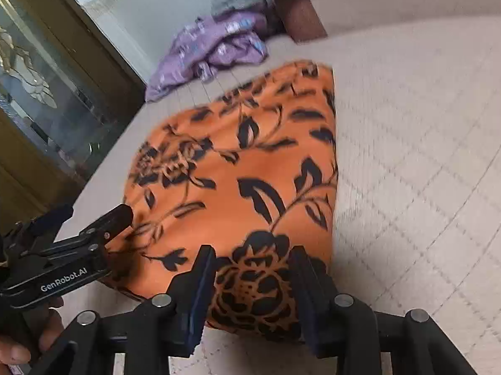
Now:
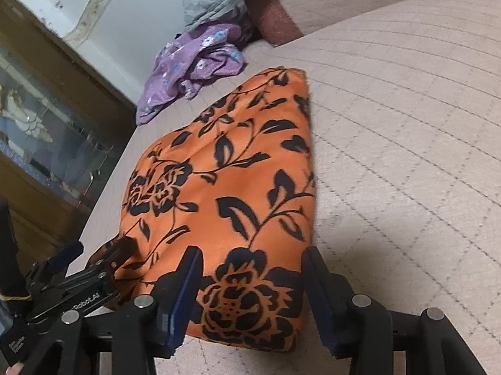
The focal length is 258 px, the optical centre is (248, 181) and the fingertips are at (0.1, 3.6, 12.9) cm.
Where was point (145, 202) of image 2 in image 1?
[154, 173]
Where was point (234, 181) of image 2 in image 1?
[259, 163]
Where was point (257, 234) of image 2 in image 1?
[281, 218]
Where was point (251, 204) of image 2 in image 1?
[276, 187]
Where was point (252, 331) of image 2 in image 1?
[268, 317]
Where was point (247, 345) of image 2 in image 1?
[260, 332]
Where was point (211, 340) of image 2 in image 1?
[219, 326]
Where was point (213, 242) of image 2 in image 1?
[231, 221]
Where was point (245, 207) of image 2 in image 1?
[269, 189]
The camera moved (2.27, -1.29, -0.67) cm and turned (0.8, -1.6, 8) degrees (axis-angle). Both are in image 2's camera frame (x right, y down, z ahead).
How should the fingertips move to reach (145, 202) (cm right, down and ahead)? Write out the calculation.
In image 1: (154, 173)
Lens distortion: too large to triangulate
Estimated depth ~ 24.2 cm
Right of the camera ~ -10.3 cm
Down from the camera ~ 2.1 cm
Offset = (right, down, depth) - fingertips = (-10.3, 2.1, 24.2) - (0.1, 3.6, 12.9) = (-10.4, -1.5, 11.3) cm
Between the fingers? no
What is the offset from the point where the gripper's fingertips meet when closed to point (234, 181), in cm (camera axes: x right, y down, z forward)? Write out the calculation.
In image 1: (259, 163)
Lens distortion: small
Corrected for the turn = (259, 163) rotated by (-0.8, 1.6, -8) degrees = (264, 165)
Shift in x = 264 - 234 = 30 px
Pixels from centre = 264 - 248 = 16 px
Depth = (focal length * move right - pixels from centre * move ahead) / shift = (258 * 2.27 - 16 * (-0.67)) / 30 = (585.66 - (-10.72)) / 30 = 596.38 / 30 = 19.9 cm
Right of the camera = (x - centre x) * depth / focal length = (234 - 248) * 19.9 / 258 = -1.1 cm
Down from the camera = (y - centre y) * depth / focal length = (181 - 181) * 19.9 / 258 = 0.0 cm
Offset = (right, down, depth) - fingertips = (-1.1, 0.0, 19.9) - (0.1, 3.6, 12.9) = (-1.2, -3.6, 7.0) cm
Between the fingers? no
